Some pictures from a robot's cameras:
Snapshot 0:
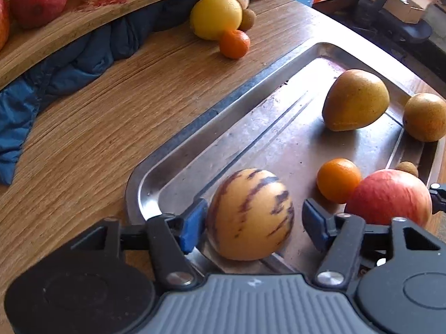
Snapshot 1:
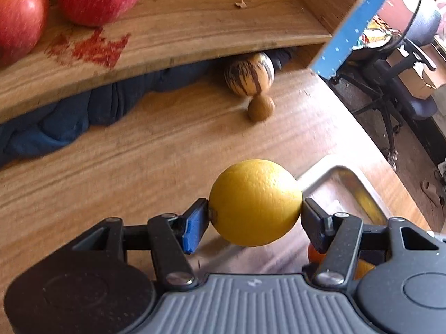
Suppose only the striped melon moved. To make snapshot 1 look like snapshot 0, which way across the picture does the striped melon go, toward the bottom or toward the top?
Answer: toward the bottom
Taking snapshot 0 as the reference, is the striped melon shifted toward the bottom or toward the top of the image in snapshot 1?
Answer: toward the top
